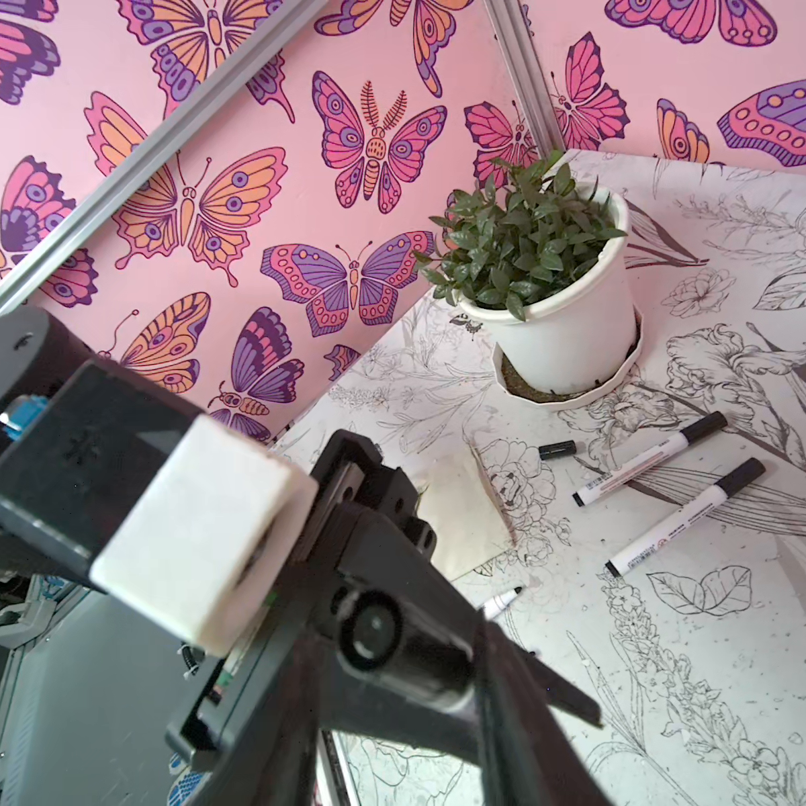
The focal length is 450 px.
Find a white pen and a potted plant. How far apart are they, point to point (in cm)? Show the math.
White pen: pixel (712, 421), depth ~ 38.2 cm
Potted plant: pixel (529, 270), depth ~ 38.4 cm
Gap in the image plane ~ 19.5 cm
Depth gap = 38.4 - 38.2 = 0.2 cm
Distance = sqrt(gap in the image plane**2 + depth gap**2) = sqrt(19.5**2 + 0.2**2) = 19.5 cm
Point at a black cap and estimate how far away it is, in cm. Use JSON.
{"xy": [749, 471], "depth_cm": 34.9}
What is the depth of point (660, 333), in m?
0.468
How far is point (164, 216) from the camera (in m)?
0.621
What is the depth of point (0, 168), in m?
0.538
